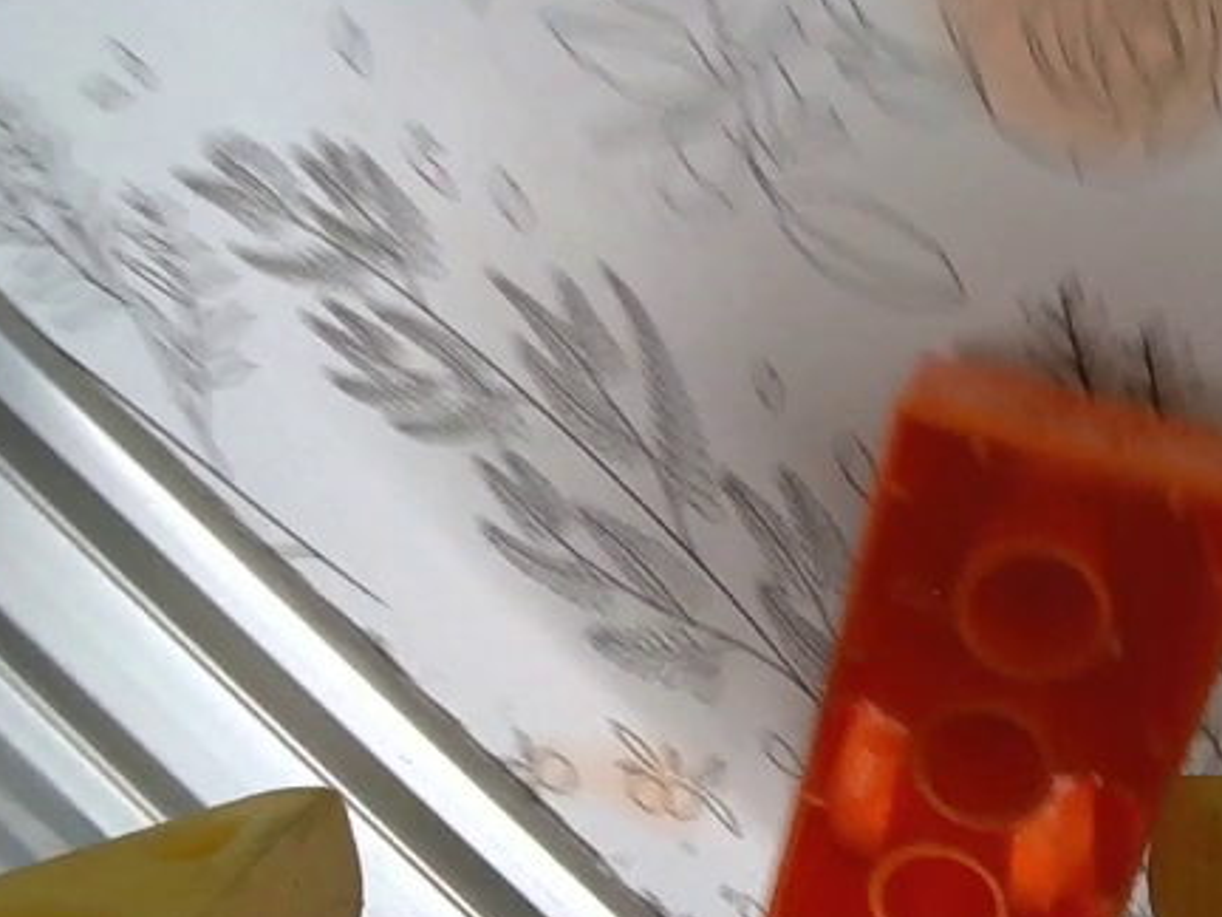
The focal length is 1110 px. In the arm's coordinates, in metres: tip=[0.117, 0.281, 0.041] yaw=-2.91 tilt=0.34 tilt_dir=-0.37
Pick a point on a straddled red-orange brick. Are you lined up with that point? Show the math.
Straddled red-orange brick: at (1014, 725)
Spot straight below the gripper: (794, 747)
Error right in the image: about 0.020 m
Error up in the image: about 0.006 m
Image right, in the arm's axes = (cos(yaw), sin(yaw)) = (cos(-2.91), sin(-2.91)) = (-0.973, -0.230)
Image up, in the arm's axes = (-sin(yaw), cos(yaw)) = (0.230, -0.973)
Move = error right * image right + error up * image up = 0.020 * (-0.973, -0.230) + 0.006 * (0.230, -0.973) = (-0.018, -0.010) m
Goal = tip + move = (0.117, 0.281) + (-0.018, -0.010) = (0.099, 0.271) m
Length of the move = sqrt((-0.018)^2 + (-0.010)^2) = 0.021 m
Lined up (within 0.02 m)? 0.021 >= 0.02, so no
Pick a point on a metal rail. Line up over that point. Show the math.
Metal rail: at (111, 553)
Spot straight below the gripper: (794, 747)
Error right in the image: about -0.100 m
Error up in the image: about 0.003 m
Image right, in the arm's axes = (cos(yaw), sin(yaw)) = (cos(-2.91), sin(-2.91)) = (-0.973, -0.230)
Image up, in the arm's axes = (-sin(yaw), cos(yaw)) = (0.230, -0.973)
Move = error right * image right + error up * image up = -0.100 * (-0.973, -0.230) + 0.003 * (0.230, -0.973) = (0.098, 0.020) m
Goal = tip + move = (0.117, 0.281) + (0.098, 0.020) = (0.215, 0.301) m
Length of the move = sqrt(0.098^2 + 0.020^2) = 0.100 m
Already lined up (within 0.02 m)? 0.100 >= 0.02, so no
